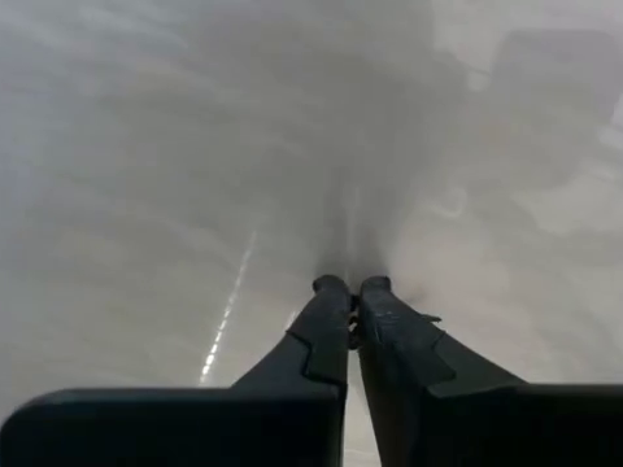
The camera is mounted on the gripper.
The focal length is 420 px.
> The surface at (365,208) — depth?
Depth: 9.3 cm.
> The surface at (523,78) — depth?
Depth: 7.6 cm.
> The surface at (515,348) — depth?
Depth: 11.9 cm.
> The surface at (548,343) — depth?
Depth: 11.7 cm.
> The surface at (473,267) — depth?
Depth: 10.2 cm.
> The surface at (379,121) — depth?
Depth: 8.1 cm.
